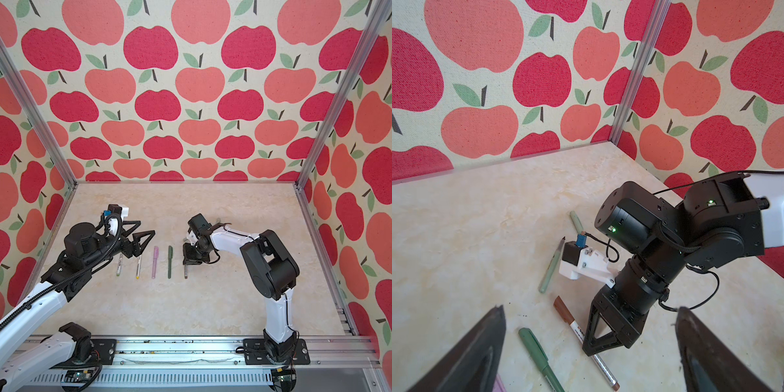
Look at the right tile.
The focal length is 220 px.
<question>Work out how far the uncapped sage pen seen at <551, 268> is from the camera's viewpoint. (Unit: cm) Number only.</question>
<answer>41</answer>
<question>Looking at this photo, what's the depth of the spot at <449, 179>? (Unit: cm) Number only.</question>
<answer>50</answer>
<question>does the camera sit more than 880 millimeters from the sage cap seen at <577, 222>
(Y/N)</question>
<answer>N</answer>
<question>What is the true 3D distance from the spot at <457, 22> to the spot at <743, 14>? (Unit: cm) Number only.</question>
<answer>68</answer>
